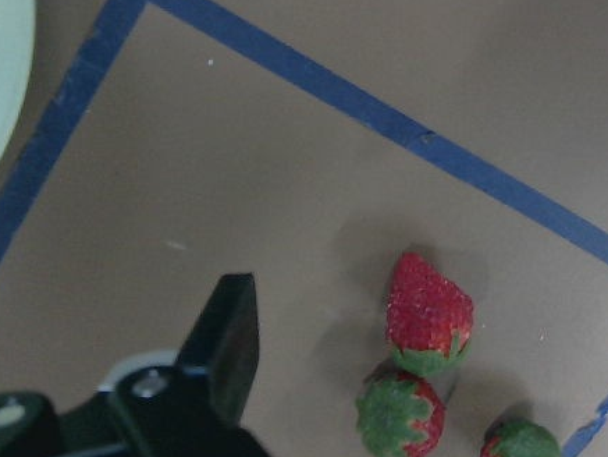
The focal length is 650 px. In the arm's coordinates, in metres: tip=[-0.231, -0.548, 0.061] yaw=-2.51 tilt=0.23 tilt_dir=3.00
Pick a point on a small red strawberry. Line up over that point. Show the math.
Small red strawberry: pixel (519, 445)
Going straight down, the gripper lands at: (399, 182)
Gap right in the picture ≈ 0.043 m
Gap up in the picture ≈ -0.109 m
Picture right, in the arm's axes = (cos(yaw), sin(yaw)) = (cos(-2.51), sin(-2.51)) = (-0.807, -0.590)
Picture up, in the arm's axes = (-sin(yaw), cos(yaw)) = (0.590, -0.807)
Move = gap right × picture right + gap up × picture up = 0.043 × (-0.807, -0.590) + (-0.109) × (0.590, -0.807) = (-0.099, 0.063) m
Goal = tip + move = (-0.231, -0.548) + (-0.099, 0.063) = (-0.330, -0.485) m
Distance to move = √((-0.099)² + 0.063²) = 0.117 m
Lined up already (within 0.02 m)? 0.117 ≥ 0.02, so no
